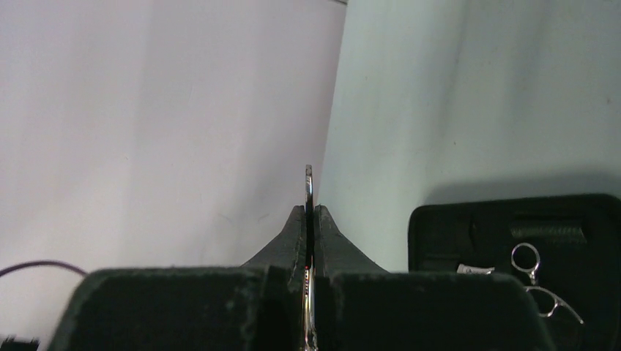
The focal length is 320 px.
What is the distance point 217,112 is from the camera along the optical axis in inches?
29.99

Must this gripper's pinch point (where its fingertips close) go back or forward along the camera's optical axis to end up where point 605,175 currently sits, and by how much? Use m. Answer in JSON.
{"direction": "forward", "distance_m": 0.073}

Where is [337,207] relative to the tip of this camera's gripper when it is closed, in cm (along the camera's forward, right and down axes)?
(51.8, 5.3, 4.7)

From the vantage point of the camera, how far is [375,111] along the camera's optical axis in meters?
0.562

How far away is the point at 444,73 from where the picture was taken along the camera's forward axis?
402 millimetres

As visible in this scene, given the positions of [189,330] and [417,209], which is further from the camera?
[417,209]

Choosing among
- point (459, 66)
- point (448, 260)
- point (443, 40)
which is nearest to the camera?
point (448, 260)

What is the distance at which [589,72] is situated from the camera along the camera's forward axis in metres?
0.242

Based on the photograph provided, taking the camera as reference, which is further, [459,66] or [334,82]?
[334,82]

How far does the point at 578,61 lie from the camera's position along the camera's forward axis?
0.819 ft

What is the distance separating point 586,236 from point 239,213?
69.3 centimetres

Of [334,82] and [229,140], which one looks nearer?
[229,140]

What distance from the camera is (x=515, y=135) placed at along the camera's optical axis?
29.5cm

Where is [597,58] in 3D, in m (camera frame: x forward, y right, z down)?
(0.238, 0.216, -0.090)

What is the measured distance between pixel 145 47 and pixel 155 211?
37.6 centimetres

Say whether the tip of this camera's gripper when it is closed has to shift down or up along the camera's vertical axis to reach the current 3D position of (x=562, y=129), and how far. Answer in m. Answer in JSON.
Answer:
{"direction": "up", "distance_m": 0.056}

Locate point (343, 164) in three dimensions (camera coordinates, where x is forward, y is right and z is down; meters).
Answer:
(0.668, 0.063, -0.025)

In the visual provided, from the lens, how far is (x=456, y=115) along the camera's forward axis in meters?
0.372

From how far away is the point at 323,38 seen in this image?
2.706 feet

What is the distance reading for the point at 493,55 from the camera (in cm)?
33.1

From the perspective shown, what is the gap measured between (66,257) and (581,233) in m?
0.884

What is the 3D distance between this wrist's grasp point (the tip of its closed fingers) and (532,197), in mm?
215

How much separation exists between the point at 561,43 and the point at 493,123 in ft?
0.278

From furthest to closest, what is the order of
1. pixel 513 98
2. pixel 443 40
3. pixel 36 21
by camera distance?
pixel 36 21, pixel 443 40, pixel 513 98

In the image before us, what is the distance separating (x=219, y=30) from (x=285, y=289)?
0.824m

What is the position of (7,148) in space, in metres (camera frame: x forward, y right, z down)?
(0.642, -0.628, -0.059)

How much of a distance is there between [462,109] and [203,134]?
1.925 ft
